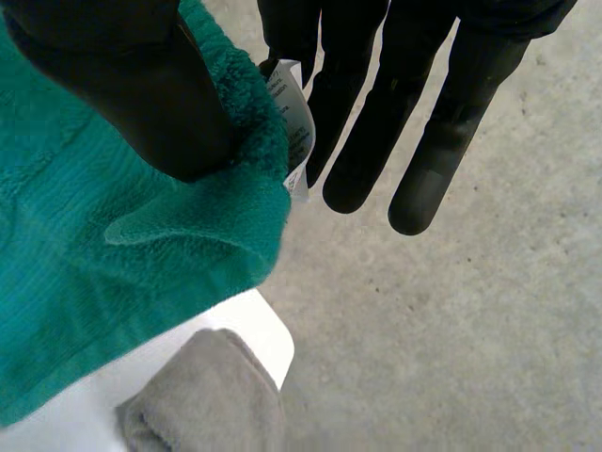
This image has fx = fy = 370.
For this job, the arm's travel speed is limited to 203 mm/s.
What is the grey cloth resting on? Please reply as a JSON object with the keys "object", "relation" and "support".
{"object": "grey cloth", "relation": "on", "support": "white surface"}
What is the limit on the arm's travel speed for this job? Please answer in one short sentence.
The arm's travel speed is limited to 203 mm/s.
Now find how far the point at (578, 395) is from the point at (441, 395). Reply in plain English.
Approximately 24.6 centimetres.
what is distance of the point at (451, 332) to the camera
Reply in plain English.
Estimated at 72.2 centimetres.
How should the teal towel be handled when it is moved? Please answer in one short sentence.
Pinch a fold of the fabric firmly and lift it slowly, without pulling on its label.
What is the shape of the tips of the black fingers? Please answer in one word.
Rounded
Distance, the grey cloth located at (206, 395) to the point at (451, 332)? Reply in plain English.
50.7 centimetres
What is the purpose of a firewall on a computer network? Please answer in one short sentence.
A firewall monitors network traffic and blocks connections that its rules do not allow.
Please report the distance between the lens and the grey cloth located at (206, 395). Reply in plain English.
That's 41.4 centimetres.
